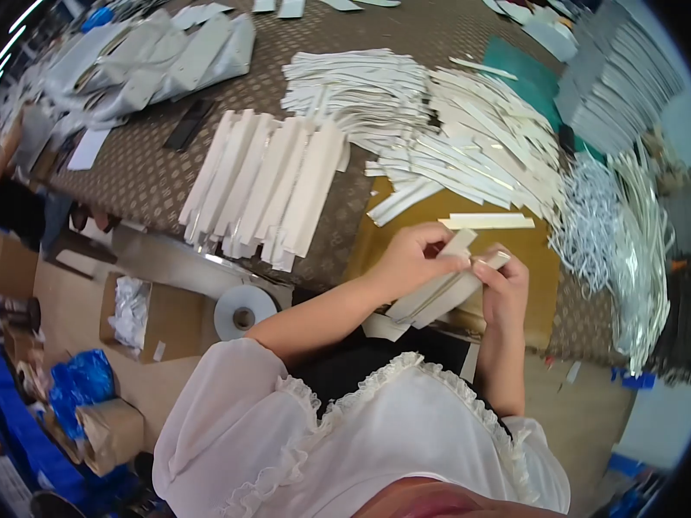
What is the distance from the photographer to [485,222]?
0.44 metres

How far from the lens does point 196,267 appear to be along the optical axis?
3.730 feet

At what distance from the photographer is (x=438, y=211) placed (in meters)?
0.45

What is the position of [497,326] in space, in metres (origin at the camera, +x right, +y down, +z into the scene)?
(0.197, 0.087, 0.295)

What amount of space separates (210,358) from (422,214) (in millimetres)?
387

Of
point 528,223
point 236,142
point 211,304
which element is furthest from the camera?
point 211,304

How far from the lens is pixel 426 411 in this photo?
8.88 inches

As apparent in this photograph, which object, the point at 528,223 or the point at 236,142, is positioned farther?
the point at 528,223

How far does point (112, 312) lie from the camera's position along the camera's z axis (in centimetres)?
83.1

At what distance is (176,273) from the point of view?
111.5 centimetres

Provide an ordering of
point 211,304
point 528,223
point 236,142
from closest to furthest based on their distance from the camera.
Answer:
point 236,142
point 528,223
point 211,304

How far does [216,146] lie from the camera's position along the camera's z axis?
1.333 feet

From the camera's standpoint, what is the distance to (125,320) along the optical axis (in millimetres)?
835

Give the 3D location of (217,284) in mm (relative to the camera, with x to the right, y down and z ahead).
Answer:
(-611, 123, 1169)

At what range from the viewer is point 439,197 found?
451 mm

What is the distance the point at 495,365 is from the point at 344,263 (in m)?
0.28

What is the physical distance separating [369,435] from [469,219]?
1.287ft

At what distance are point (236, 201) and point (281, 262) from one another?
12.7cm

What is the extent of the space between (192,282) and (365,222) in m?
1.05

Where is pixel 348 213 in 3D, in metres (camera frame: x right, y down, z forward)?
(0.006, -0.079, 0.452)

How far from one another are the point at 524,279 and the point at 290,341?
11.86 inches

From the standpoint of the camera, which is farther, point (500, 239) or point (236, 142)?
point (500, 239)
